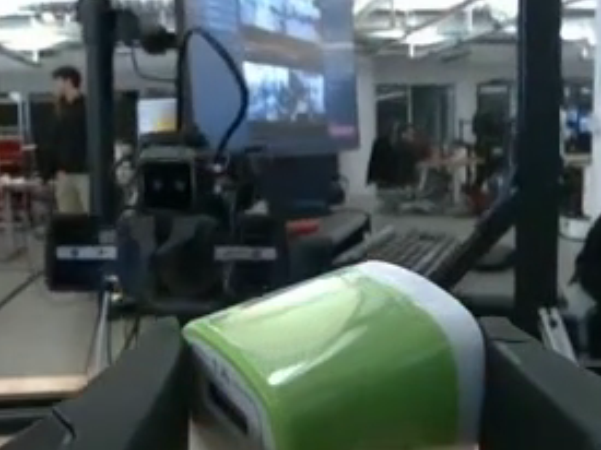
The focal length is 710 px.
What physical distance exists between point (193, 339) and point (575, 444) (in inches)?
1.88

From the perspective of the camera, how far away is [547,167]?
0.74 metres

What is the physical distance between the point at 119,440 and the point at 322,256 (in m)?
1.01

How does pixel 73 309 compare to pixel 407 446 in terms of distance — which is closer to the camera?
pixel 407 446

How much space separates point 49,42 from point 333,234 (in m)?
4.50

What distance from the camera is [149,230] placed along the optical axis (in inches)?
19.83

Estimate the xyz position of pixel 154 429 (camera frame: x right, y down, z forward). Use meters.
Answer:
(-0.015, 0.021, 0.073)

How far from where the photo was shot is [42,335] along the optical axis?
3.84m

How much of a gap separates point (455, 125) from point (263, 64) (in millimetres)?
4084

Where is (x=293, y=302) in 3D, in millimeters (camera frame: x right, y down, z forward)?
(-1, 11, 97)

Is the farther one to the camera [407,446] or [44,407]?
[44,407]

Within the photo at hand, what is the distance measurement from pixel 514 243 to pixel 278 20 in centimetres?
70.2

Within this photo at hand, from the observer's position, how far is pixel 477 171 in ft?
16.85

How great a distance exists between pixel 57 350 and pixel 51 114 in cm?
208.2

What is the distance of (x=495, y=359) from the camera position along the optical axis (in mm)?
94

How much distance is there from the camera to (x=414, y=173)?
16.561 feet

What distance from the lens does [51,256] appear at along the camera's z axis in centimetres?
55.3

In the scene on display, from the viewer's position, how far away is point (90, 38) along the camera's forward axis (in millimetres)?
1170

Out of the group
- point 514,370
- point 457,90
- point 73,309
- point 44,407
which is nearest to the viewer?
point 514,370

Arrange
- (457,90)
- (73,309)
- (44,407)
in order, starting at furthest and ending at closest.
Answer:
(457,90), (73,309), (44,407)

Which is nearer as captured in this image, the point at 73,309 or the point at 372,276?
the point at 372,276

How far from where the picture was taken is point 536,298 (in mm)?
767

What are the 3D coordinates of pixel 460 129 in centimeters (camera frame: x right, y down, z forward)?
(113.2, -68.0, 512.3)
